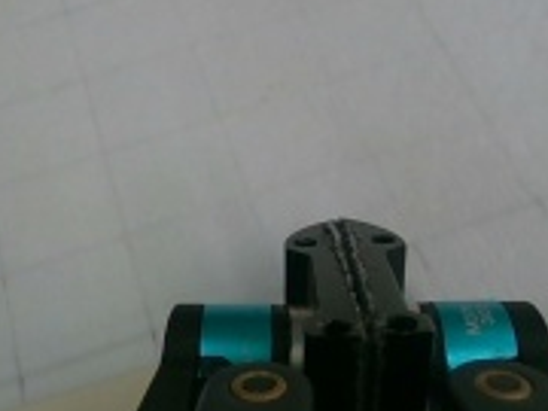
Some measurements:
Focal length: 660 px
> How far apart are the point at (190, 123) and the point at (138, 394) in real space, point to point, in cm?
approx. 5.5 centimeters
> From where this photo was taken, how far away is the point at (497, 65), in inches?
approx. 5.3 inches
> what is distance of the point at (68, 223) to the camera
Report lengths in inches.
approx. 4.9 inches
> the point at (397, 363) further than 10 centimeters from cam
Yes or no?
no
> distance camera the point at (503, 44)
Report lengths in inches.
approx. 5.4 inches
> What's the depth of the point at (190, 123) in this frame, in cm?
approx. 13.4 centimeters
